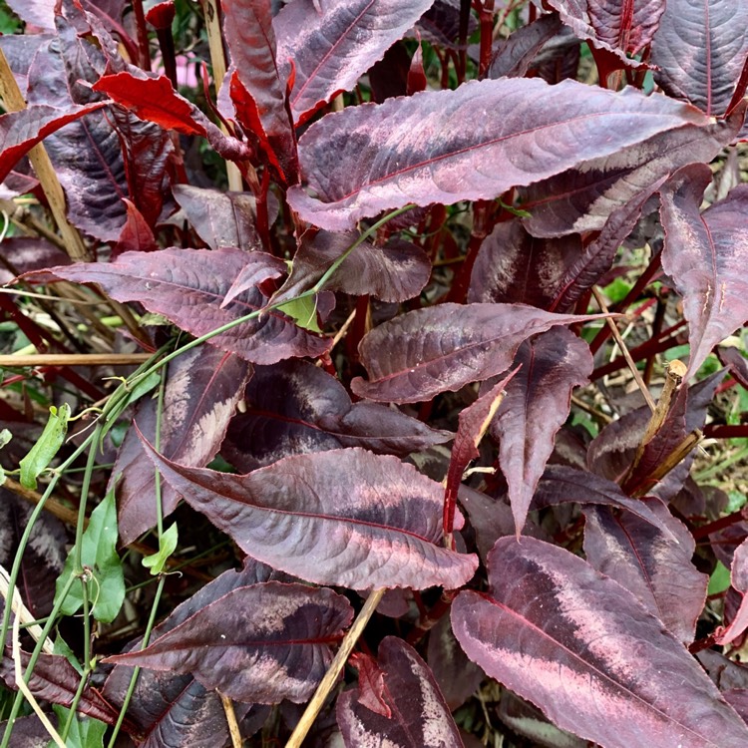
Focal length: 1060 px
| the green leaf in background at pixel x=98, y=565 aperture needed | 0.7 inches. |
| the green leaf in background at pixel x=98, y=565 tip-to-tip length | 1.6 inches. |
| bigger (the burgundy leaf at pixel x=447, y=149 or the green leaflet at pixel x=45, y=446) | The burgundy leaf. |
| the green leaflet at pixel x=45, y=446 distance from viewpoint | 13.7 inches. |
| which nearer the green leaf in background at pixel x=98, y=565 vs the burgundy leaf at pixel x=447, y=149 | The burgundy leaf. |
